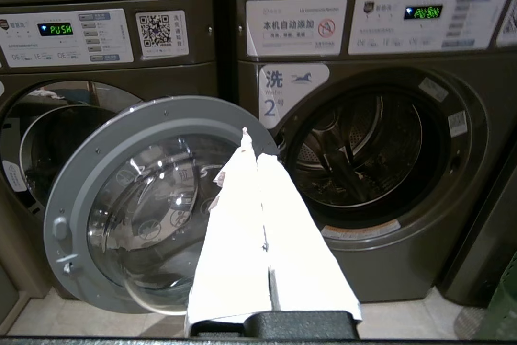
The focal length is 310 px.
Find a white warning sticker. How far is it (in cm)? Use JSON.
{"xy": [294, 27], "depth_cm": 63.1}
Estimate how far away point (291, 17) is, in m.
0.621
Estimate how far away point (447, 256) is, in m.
1.021
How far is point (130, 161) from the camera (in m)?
0.590
